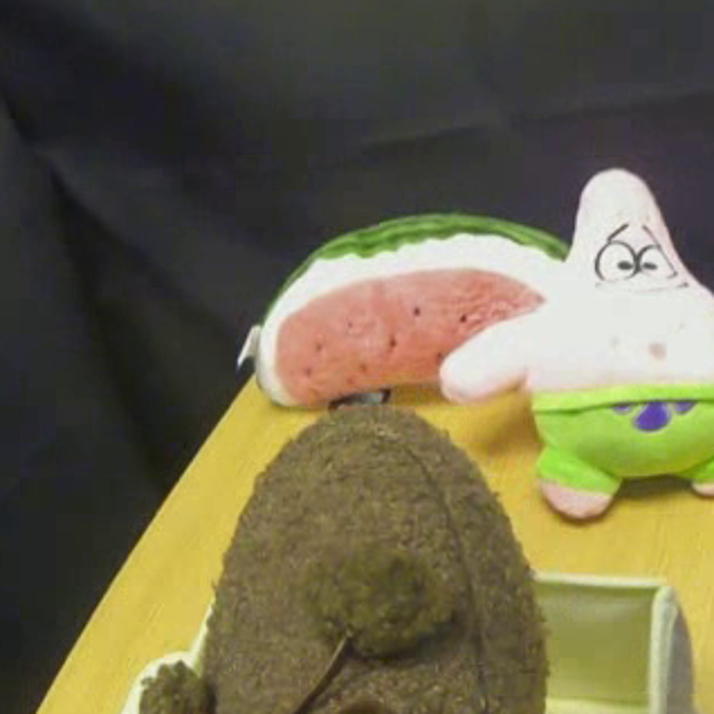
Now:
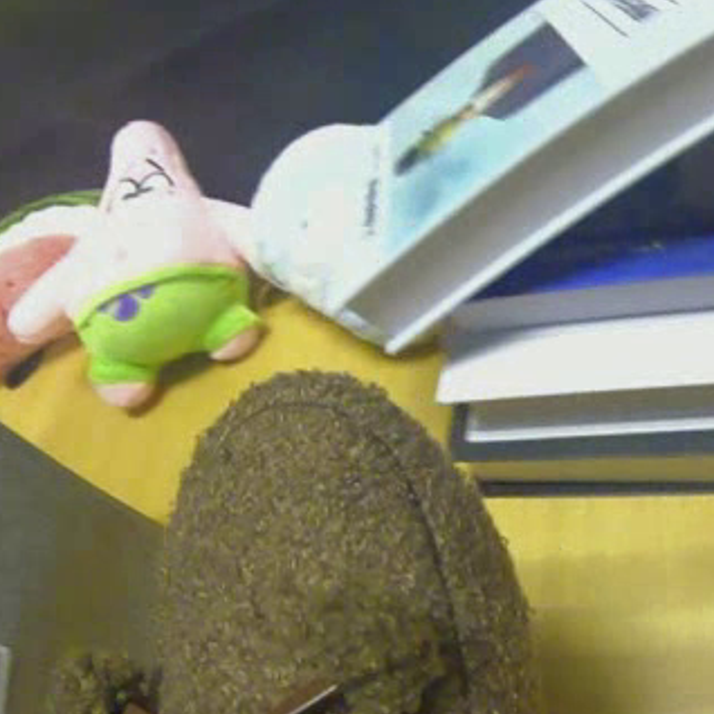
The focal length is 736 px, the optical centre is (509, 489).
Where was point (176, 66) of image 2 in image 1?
[644, 113]
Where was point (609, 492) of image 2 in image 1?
out of view
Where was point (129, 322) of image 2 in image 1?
[646, 433]
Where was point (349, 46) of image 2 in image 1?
out of view
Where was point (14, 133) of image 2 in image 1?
[422, 119]
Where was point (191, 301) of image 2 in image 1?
out of view
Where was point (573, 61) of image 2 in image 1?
out of view
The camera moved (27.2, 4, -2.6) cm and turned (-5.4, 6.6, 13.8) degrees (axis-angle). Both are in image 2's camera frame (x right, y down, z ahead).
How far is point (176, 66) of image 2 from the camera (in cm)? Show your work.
In image 1: (644, 113)
Lens distortion: too large to triangulate
Depth by eye ≈ 52.7 cm
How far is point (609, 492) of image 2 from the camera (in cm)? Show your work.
In image 1: out of view, so can't triangulate
Depth by eye ≈ 35.7 cm
